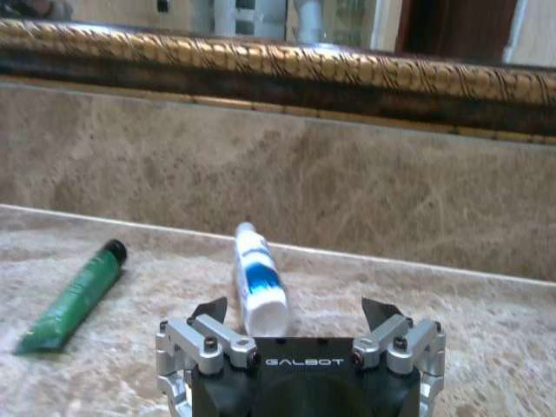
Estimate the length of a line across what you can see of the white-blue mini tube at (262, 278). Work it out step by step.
Physical span ≈ 3.9 cm
Endpoints: (236, 283), (279, 276)
Apparent span = sqrt((279 - 236)^2 + (283 - 276)^2) = 44 px
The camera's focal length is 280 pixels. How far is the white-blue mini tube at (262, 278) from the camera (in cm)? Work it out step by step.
Distance from the camera = focal length * physical span / apparent span = 280 * 3.9 / 44 = 24.8 cm
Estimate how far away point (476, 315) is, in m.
0.283
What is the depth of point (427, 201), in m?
0.334
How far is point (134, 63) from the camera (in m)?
0.318
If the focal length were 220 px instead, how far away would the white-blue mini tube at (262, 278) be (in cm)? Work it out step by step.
Distance from the camera = focal length * physical span / apparent span = 220 * 3.9 / 44 = 19.5 cm
